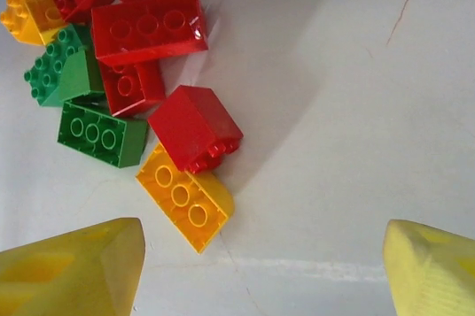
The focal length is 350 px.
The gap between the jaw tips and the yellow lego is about 0.126 m.
